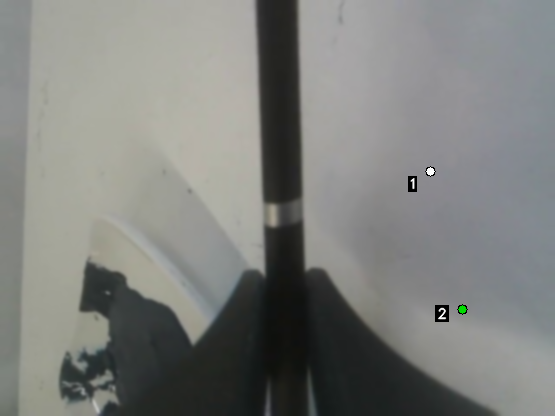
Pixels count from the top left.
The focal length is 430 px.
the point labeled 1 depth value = 107 millimeters
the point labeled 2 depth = 108 millimeters
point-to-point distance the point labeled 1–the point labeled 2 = 36 millimeters
